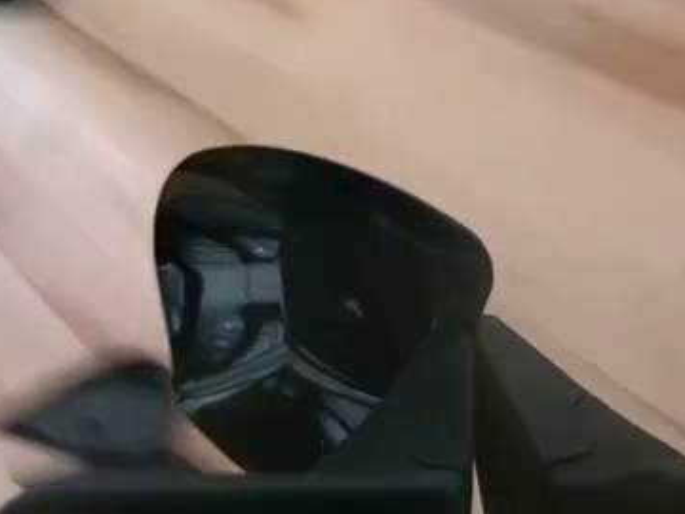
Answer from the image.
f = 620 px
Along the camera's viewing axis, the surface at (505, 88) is 28.1 cm out.
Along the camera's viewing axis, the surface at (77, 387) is 31.4 cm out.
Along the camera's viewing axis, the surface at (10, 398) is 35.2 cm out.
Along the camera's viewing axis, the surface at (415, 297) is 12.8 cm out.
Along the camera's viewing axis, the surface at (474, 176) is 27.4 cm out.
